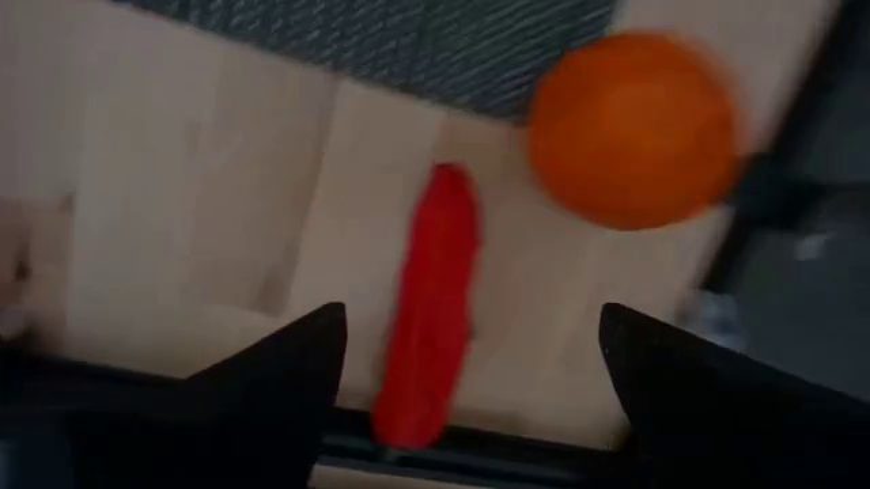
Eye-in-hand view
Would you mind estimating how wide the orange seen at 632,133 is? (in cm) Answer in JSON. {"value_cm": 6.8}
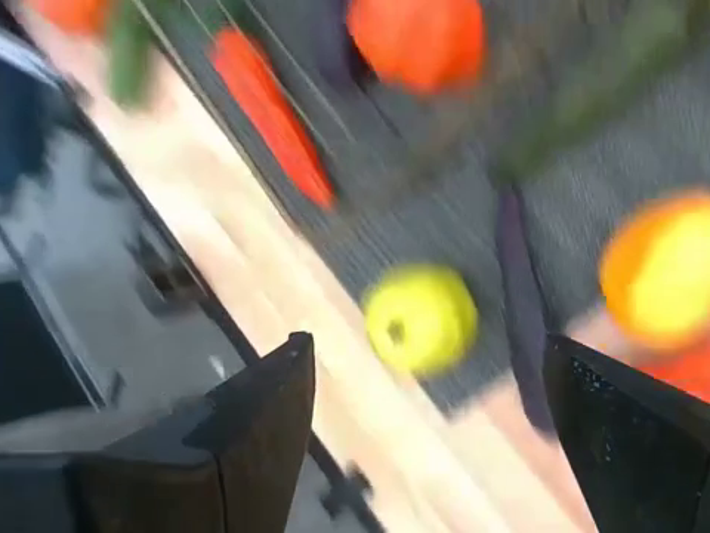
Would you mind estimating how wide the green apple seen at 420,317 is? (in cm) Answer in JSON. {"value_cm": 7.0}
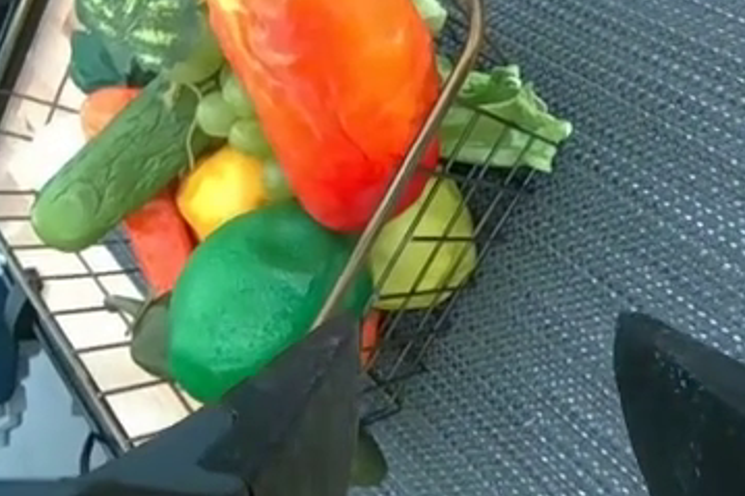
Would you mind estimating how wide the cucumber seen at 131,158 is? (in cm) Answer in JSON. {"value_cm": 3.1}
